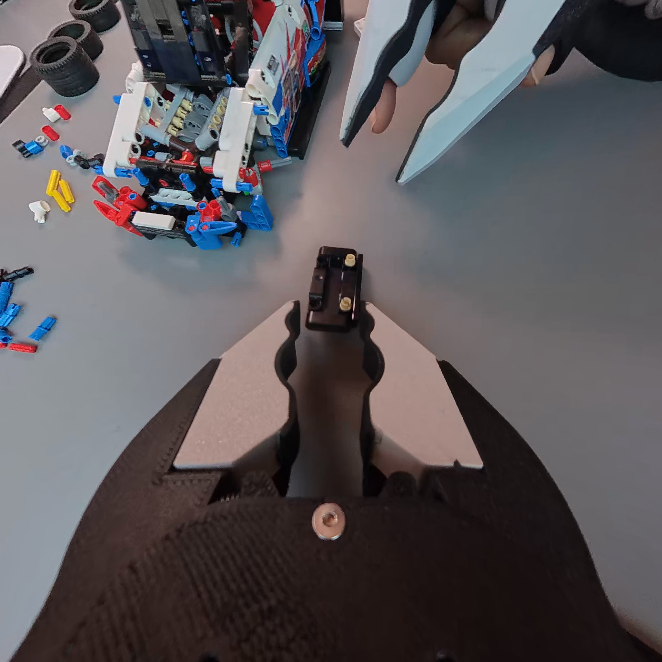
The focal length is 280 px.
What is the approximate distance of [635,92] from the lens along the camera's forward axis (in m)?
0.19

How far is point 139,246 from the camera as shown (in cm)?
19.1

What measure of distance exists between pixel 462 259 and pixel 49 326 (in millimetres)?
258

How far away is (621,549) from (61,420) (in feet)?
0.92

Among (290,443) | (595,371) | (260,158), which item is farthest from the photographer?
(260,158)

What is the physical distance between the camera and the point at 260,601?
0.04 m

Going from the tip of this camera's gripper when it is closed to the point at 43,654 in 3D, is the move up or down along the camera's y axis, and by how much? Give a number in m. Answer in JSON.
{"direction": "down", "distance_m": 0.060}

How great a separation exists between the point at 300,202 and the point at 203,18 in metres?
0.10

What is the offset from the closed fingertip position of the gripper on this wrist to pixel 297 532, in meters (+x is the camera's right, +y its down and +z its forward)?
(-0.006, 0.050, -0.104)

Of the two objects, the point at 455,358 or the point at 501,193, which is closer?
the point at 455,358

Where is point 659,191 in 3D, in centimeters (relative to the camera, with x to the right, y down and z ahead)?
(19.9, -8.4, 16.9)

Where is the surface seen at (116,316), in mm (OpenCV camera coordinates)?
(-135, -9, 175)

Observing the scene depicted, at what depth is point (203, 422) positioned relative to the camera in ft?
0.24

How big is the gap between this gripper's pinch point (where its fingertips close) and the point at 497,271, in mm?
100

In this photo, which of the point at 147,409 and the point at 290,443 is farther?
the point at 147,409

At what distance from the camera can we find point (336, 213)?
0.19 m

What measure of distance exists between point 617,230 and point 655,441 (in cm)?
11.7

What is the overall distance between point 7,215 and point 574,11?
354 mm

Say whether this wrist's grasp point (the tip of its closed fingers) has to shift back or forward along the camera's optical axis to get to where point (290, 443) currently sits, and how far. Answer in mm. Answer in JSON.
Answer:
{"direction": "back", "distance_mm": 79}

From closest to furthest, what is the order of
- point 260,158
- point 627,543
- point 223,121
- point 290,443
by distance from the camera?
point 290,443 → point 627,543 → point 223,121 → point 260,158

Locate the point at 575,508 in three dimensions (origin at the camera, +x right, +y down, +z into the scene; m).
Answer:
(0.108, 0.079, 0.123)

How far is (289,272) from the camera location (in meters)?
0.17

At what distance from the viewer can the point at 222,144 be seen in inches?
6.43

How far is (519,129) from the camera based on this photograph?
0.636 feet

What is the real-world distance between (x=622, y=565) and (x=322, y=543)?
0.15 meters

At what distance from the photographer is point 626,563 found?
0.378 feet

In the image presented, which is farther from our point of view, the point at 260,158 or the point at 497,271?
the point at 260,158
